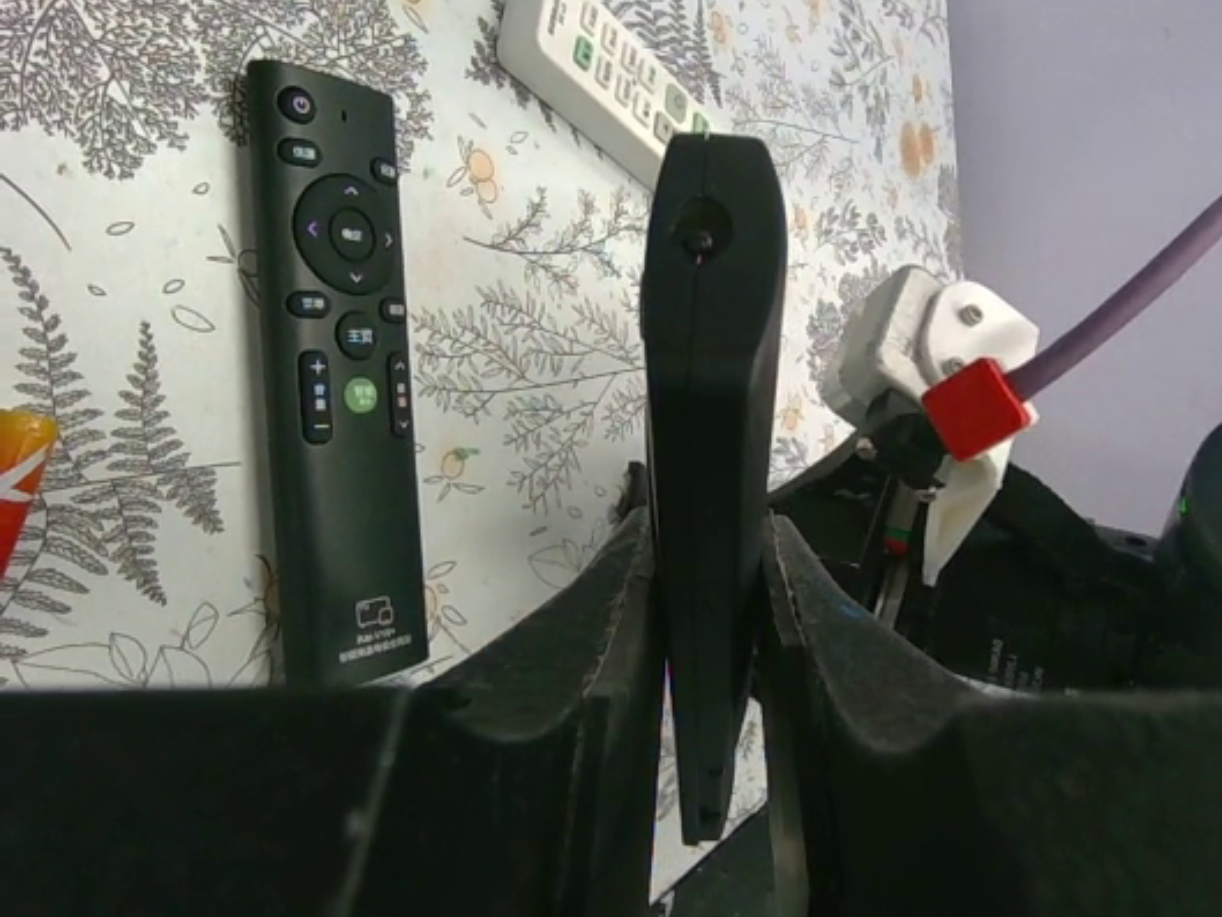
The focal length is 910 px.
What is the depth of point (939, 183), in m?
0.68
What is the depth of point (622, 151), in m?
0.33
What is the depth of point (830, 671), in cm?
8.2
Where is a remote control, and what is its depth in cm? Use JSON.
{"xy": [336, 352], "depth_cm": 21.9}
